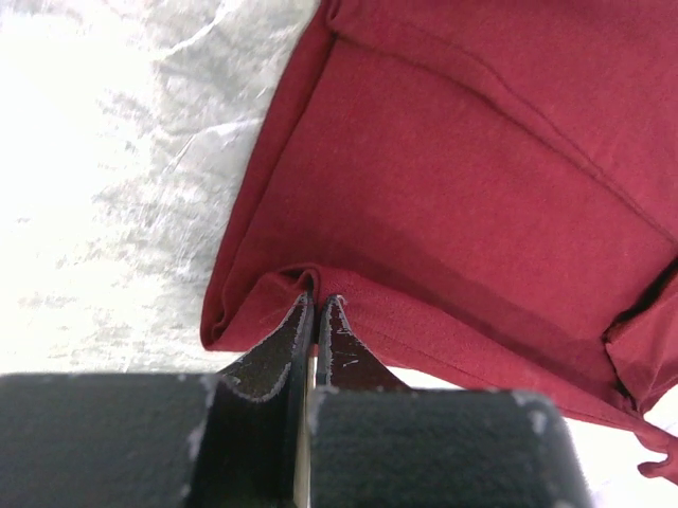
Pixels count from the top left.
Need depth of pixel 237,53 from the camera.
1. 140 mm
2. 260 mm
1.
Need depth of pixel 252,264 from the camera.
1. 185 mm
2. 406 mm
1.
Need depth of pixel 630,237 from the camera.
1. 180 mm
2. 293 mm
2.
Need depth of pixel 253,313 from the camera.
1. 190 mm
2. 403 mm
1.
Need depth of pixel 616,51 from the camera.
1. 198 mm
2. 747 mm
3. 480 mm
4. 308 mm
1.
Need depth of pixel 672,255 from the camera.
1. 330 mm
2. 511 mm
1.
